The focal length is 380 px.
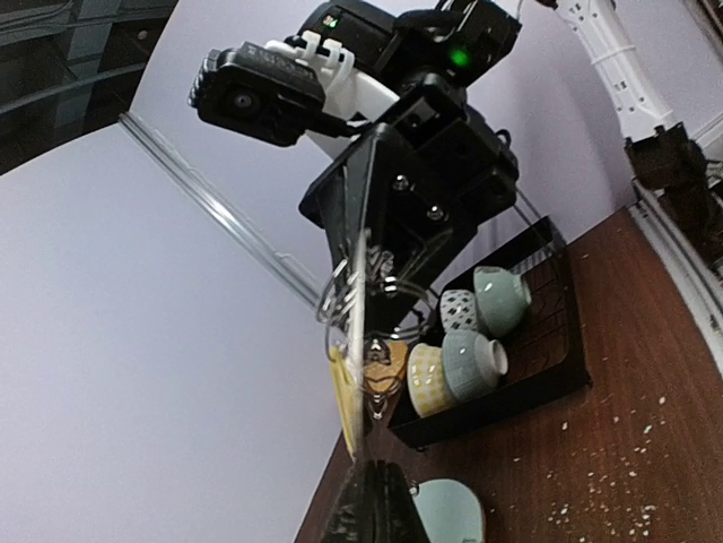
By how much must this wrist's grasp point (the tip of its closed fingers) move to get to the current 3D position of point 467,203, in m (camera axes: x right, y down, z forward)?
(0.042, -0.088, 0.073)

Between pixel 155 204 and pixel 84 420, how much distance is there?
0.511 m

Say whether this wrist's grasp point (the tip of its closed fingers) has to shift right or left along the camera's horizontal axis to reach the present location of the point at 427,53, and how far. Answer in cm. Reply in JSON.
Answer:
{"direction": "right", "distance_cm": 3.7}

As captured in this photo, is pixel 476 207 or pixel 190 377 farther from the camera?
pixel 190 377

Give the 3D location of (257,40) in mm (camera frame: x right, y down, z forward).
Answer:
(-228, -477, 621)

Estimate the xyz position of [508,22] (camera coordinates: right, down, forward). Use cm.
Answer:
(9.8, -18.7, 21.8)

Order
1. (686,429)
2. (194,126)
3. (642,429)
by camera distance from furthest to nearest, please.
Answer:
1. (194,126)
2. (642,429)
3. (686,429)

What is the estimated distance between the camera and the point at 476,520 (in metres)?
0.345

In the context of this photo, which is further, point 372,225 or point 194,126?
point 194,126

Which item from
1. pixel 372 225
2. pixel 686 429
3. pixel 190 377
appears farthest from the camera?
pixel 190 377

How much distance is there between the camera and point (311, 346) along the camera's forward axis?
0.879 metres

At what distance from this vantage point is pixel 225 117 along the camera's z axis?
0.142 meters

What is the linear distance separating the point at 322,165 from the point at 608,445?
69.2cm

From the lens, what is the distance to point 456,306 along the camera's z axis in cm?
58.3

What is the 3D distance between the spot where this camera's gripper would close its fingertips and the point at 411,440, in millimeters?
452

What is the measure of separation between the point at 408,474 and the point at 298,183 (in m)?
0.611

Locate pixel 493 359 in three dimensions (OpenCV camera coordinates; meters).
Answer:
(0.156, 0.099, 0.468)

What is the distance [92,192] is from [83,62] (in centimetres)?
218.0

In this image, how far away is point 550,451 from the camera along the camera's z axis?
359 millimetres

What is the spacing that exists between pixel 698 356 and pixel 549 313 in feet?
0.859

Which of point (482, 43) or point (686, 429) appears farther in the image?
point (686, 429)

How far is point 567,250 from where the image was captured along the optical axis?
0.611 metres

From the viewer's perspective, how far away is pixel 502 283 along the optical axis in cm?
54.3

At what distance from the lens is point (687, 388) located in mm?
268

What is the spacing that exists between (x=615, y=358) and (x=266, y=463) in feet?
2.010

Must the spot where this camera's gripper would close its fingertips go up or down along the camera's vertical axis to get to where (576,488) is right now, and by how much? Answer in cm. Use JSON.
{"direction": "down", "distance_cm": 14.8}

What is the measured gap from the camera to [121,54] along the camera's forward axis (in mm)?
2088
